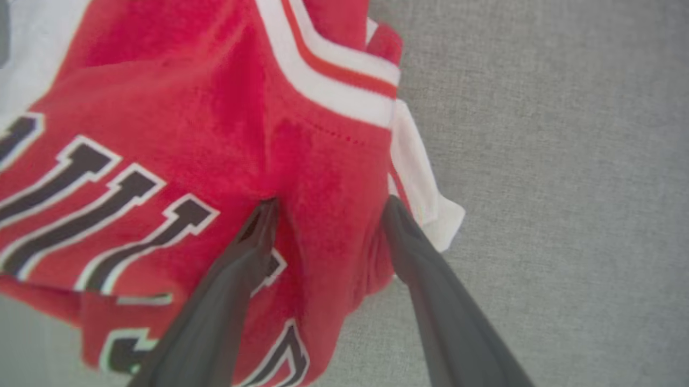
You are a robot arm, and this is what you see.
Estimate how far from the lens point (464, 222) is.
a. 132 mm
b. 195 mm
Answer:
a
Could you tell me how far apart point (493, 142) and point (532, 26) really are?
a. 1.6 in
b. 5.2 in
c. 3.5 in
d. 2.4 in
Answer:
d
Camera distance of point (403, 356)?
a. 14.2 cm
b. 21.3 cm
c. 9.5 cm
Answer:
a
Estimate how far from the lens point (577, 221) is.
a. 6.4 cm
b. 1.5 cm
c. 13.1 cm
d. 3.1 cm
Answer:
c
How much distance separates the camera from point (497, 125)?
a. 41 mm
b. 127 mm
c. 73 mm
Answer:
b
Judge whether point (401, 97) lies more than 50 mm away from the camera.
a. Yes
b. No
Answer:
a
